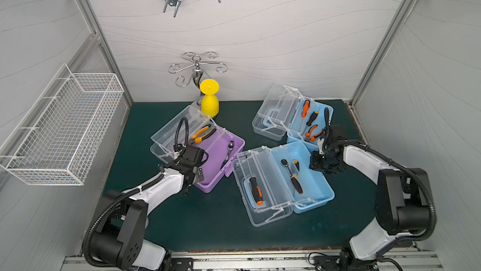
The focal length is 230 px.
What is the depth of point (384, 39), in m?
0.991
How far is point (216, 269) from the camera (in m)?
0.761
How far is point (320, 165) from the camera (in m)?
0.851
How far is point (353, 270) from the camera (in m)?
0.684
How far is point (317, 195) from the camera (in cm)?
93.0
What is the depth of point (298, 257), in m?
0.786
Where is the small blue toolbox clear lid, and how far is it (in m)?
(275, 118), 1.038 m
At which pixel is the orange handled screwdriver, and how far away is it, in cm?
(307, 104), 110.6 cm
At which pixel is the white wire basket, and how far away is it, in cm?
(68, 123), 73.2 cm
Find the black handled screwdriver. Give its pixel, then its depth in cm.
(313, 116), 116.0 cm
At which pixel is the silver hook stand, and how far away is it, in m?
(194, 71), 0.965 m
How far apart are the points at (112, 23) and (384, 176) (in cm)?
104.1
